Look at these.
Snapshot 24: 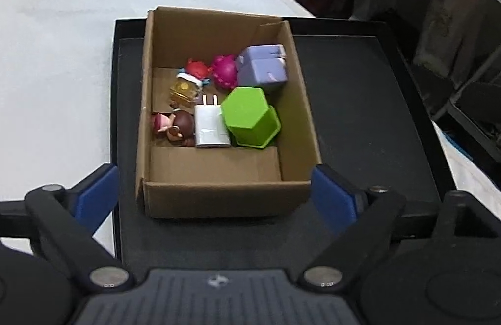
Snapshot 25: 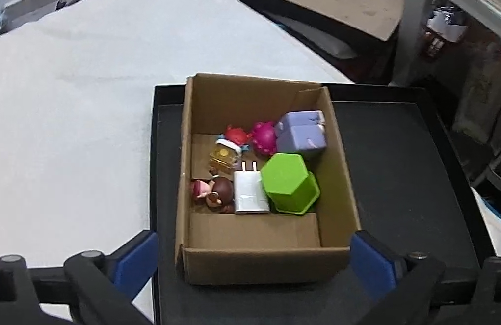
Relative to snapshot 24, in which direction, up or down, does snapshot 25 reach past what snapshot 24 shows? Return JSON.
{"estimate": "up"}
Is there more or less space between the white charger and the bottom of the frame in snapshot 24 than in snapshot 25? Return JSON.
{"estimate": "more"}
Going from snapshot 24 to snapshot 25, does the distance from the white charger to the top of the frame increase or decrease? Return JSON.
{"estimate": "increase"}
